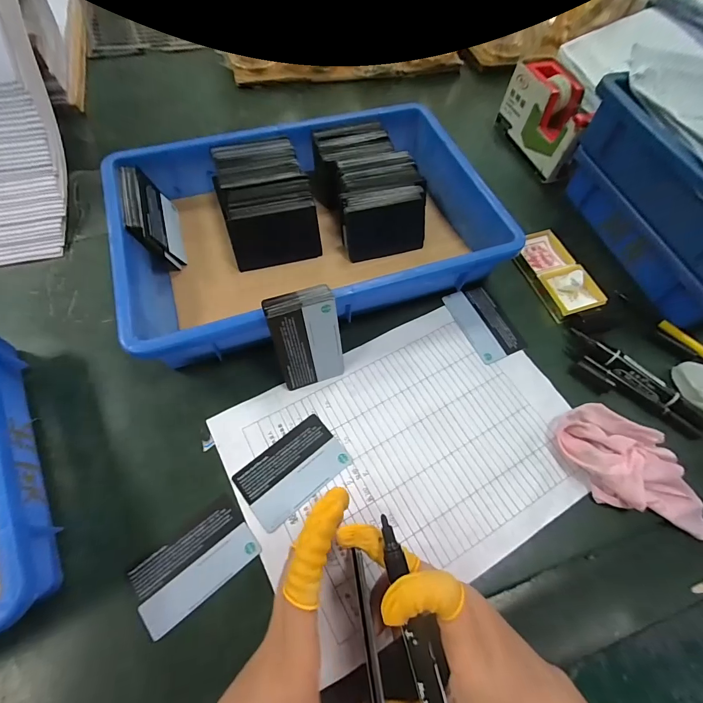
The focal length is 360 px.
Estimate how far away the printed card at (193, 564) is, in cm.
26.2
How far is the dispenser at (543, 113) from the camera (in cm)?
47.2
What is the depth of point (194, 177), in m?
0.350
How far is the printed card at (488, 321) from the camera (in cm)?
37.0
